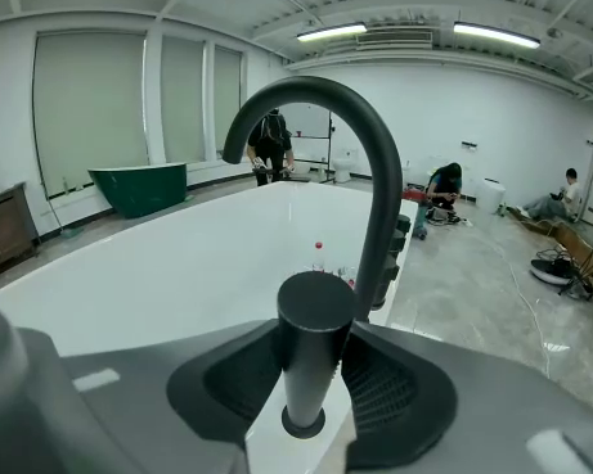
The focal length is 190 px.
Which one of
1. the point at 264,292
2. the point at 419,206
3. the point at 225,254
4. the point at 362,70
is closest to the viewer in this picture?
the point at 225,254

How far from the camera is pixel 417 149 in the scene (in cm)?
325.3

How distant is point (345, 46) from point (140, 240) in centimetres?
467.9

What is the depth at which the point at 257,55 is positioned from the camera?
125.34 inches

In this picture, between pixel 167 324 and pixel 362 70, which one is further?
pixel 362 70

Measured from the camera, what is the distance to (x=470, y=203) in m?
2.777

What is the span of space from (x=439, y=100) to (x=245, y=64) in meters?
3.925

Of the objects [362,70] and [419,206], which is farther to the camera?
[362,70]

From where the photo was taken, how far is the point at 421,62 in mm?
2422

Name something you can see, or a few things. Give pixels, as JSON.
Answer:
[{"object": "round black holder", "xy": [305, 423]}]

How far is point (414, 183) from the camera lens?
3554 millimetres

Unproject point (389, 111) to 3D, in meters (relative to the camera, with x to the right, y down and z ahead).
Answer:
(1.847, -2.578, 3.241)

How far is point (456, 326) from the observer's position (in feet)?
2.638

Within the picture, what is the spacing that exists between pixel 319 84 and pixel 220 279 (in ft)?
2.766

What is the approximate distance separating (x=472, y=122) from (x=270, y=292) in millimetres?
4353

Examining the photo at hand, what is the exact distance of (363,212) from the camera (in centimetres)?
85.4

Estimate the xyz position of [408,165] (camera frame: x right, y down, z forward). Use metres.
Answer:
(1.948, -1.263, 2.943)

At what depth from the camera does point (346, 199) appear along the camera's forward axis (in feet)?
3.009
